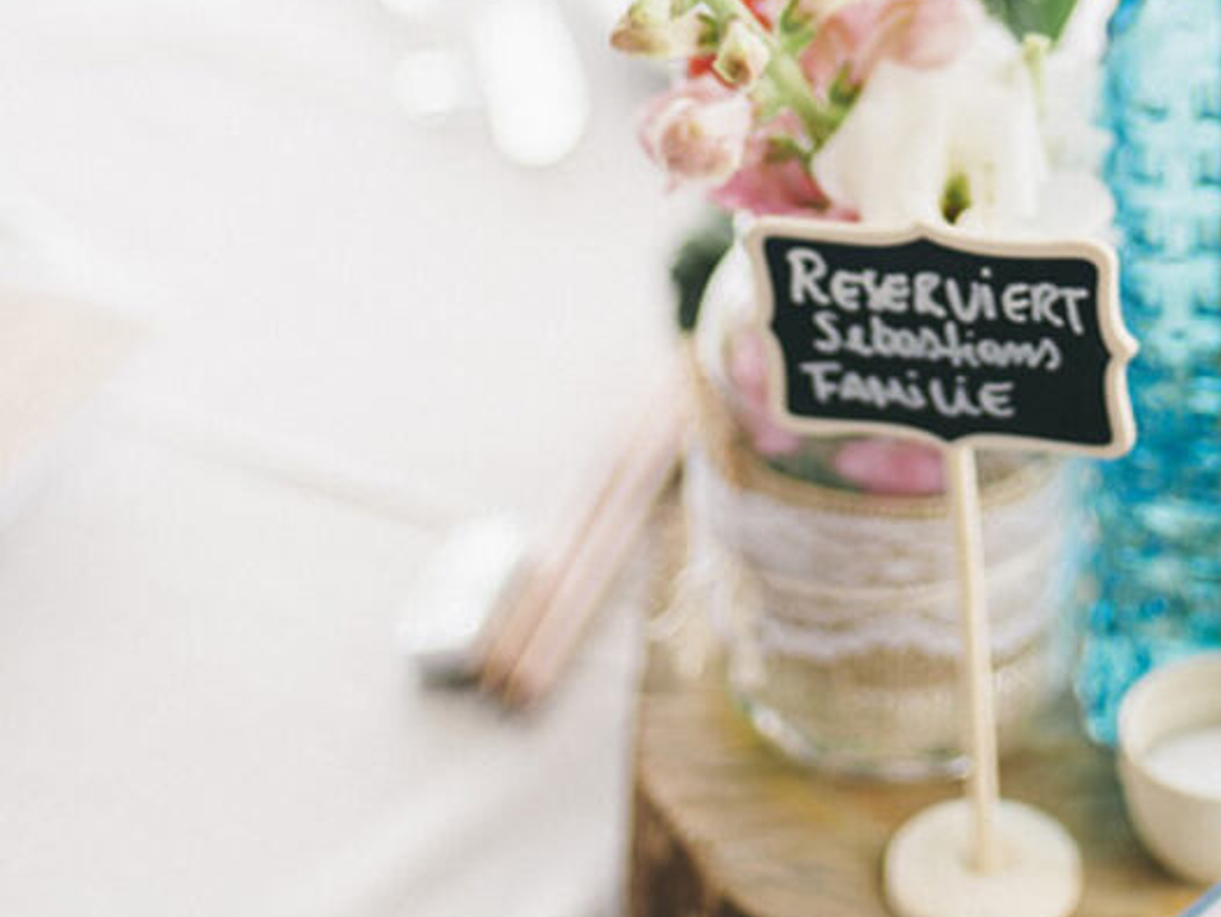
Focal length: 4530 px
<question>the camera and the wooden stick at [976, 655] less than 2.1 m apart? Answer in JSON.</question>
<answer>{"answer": true}</answer>
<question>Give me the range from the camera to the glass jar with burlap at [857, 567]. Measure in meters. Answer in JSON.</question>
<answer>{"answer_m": 1.19}</answer>
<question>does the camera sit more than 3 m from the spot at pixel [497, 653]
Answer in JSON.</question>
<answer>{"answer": false}</answer>
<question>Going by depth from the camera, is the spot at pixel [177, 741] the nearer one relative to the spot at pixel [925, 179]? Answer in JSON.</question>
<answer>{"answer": false}</answer>
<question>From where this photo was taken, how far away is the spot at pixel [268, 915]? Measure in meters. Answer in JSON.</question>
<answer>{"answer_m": 1.23}</answer>
